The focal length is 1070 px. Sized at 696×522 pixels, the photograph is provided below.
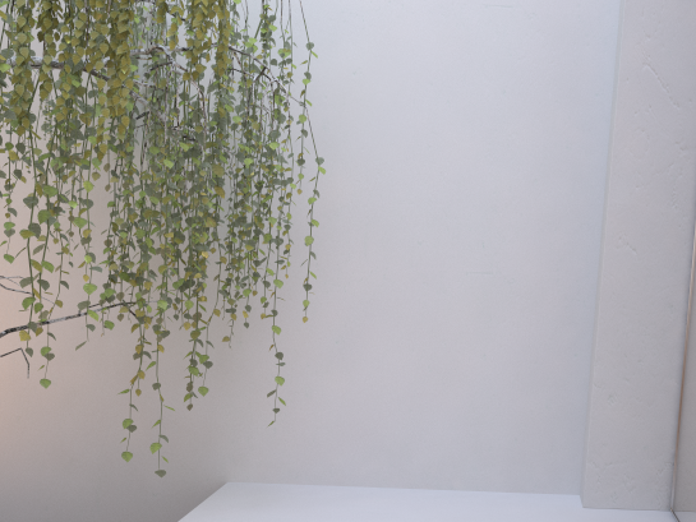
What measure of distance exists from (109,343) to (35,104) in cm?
79

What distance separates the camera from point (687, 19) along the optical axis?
333 cm

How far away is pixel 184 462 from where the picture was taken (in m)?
3.77

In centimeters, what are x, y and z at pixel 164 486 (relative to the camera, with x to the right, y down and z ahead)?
(-57, 75, 378)

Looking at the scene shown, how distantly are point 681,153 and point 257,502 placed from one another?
1.70 meters

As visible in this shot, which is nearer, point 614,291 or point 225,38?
point 225,38

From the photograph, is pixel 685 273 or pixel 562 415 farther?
pixel 562 415

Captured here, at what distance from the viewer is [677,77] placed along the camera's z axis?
3.34m

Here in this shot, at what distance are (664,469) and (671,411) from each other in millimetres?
191

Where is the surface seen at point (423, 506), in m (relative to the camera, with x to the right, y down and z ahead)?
(0.24, 0.77, 3.41)

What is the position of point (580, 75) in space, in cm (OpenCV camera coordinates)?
(74, -62, 357)

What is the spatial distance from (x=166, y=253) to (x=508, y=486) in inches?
56.8

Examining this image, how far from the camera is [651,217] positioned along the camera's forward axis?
3350 mm

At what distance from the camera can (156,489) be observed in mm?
3781

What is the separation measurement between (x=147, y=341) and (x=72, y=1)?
115 cm

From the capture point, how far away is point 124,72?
2.64 metres

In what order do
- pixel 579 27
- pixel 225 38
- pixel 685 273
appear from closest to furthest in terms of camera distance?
pixel 225 38 < pixel 685 273 < pixel 579 27

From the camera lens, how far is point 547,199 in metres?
3.59

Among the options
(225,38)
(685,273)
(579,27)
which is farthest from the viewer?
(579,27)

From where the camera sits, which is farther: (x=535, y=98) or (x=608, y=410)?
(x=535, y=98)

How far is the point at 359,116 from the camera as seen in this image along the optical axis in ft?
12.1

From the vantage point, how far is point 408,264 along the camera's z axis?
3.66m

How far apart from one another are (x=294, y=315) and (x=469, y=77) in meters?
0.96
